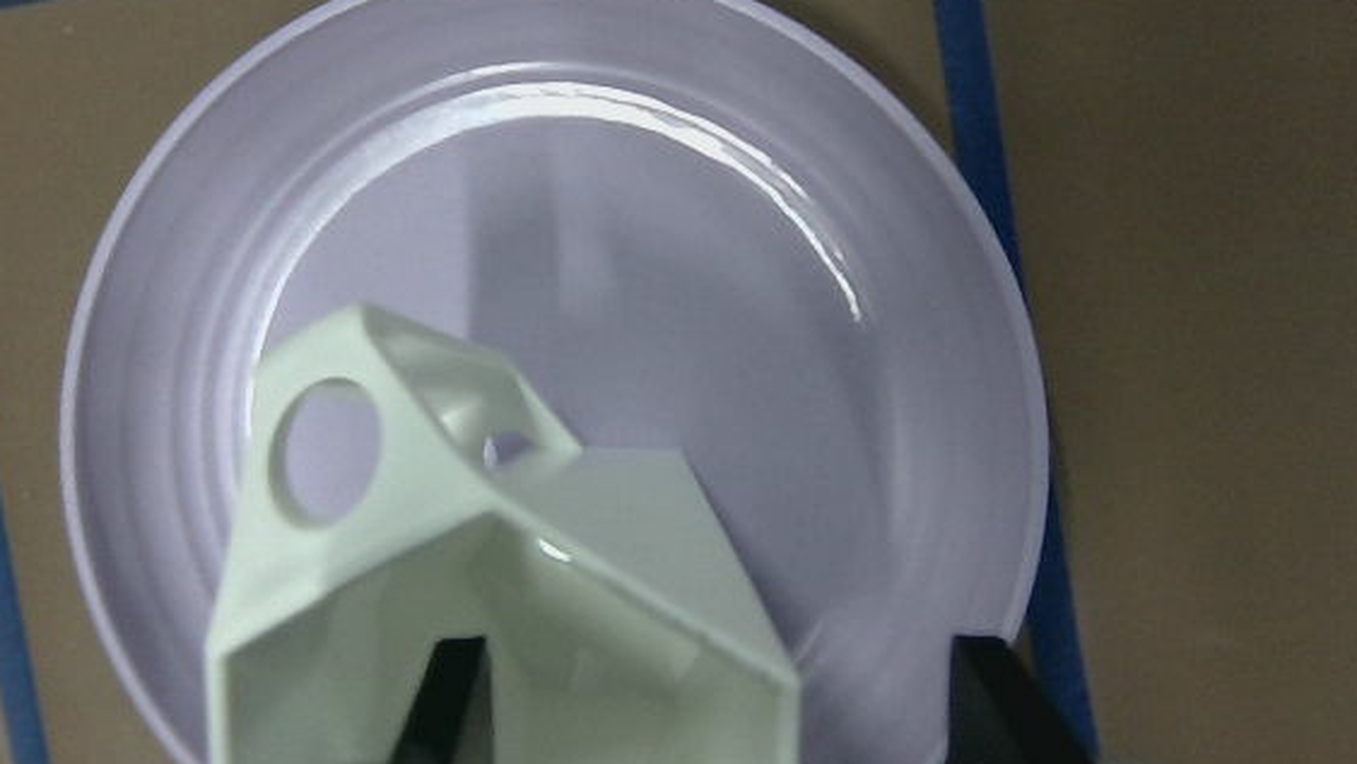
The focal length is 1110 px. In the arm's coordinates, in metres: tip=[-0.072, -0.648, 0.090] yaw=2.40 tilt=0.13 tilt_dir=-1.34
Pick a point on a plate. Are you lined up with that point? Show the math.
Plate: pixel (878, 201)
Spot straight below the gripper: (739, 539)
Gap right in the image ≈ 0.029 m
Gap up in the image ≈ 0.070 m
Image right, in the arm's axes = (cos(yaw), sin(yaw)) = (cos(2.40), sin(2.40)) = (-0.737, 0.675)
Image up, in the arm's axes = (-sin(yaw), cos(yaw)) = (-0.675, -0.737)
Move = gap right × image right + gap up × image up = 0.029 × (-0.737, 0.675) + 0.070 × (-0.675, -0.737) = (-0.069, -0.032) m
New position = tip + move = (-0.072, -0.648) + (-0.069, -0.032) = (-0.141, -0.680) m
Length of the move = √((-0.069)² + (-0.032)²) = 0.076 m
Lined up (within 0.02 m)? 0.076 ≥ 0.02, so no
